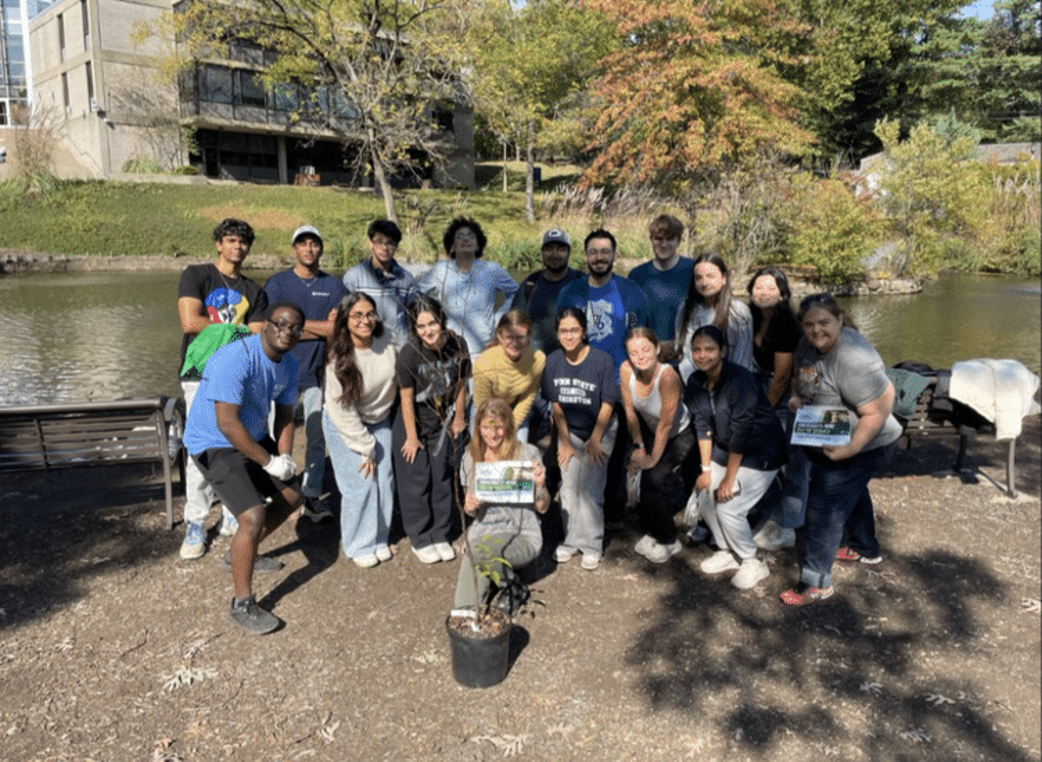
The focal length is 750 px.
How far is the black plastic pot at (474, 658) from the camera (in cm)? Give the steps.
Edges: (449, 619), (502, 681)
Actual size ≈ 37.0 cm
Apparent size = √((502 - 449)² + (681 - 619)²) = 82 px
Distance from the camera = focal length × actual size / apparent size = 750 × 37.0 / 82 = 338.4 cm
